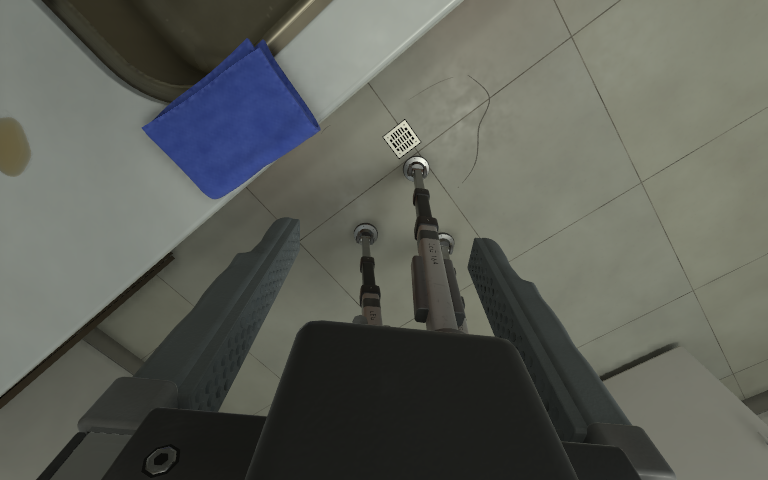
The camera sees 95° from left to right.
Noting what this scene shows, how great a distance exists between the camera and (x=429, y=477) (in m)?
0.032

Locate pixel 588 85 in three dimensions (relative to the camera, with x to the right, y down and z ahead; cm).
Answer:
(68.6, -51.8, 119.0)

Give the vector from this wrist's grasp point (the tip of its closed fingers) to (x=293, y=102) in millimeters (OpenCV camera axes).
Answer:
(-94, -144, 198)

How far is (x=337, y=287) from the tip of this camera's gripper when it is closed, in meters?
1.405

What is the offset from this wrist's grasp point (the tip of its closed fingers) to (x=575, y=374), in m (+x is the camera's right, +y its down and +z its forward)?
(0.048, 0.032, -0.079)

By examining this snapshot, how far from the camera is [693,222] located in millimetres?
1393

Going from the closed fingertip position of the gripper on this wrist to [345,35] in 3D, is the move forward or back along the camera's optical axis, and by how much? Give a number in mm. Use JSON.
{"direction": "forward", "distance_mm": 185}

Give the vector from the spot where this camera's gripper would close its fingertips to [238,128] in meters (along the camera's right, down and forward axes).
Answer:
(-0.157, -0.122, 0.212)

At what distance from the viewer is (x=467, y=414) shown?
0.038 metres

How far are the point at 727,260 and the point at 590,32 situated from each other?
111.4cm

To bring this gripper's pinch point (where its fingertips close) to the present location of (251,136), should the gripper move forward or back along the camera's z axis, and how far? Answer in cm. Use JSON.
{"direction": "forward", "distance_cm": 21.5}

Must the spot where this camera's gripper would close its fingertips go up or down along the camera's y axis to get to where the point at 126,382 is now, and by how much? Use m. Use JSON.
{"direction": "down", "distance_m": 0.027}

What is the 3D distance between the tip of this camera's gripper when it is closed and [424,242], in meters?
0.638

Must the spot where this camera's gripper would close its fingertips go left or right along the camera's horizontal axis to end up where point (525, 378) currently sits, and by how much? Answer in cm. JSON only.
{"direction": "right", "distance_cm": 1.7}

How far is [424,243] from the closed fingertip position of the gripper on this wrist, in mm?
634

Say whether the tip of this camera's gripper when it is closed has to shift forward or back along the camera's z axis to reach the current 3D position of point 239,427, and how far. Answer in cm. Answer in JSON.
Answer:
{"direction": "back", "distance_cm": 11.2}

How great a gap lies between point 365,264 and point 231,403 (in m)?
1.294

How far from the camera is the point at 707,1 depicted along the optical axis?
1086 millimetres

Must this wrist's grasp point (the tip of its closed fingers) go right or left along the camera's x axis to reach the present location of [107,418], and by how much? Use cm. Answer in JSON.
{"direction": "left", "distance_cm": 5.1}

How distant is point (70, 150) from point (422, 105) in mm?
1020
